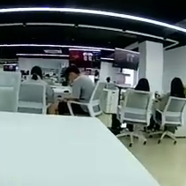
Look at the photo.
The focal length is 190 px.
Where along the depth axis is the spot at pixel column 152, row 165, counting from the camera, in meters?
2.206 m
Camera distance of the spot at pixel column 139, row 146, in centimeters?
287.7 cm
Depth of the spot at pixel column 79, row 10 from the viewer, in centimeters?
361.9 cm
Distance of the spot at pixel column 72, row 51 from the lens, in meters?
3.453 m
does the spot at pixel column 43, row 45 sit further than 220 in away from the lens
Nope
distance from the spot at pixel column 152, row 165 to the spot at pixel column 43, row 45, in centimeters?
351.3 cm
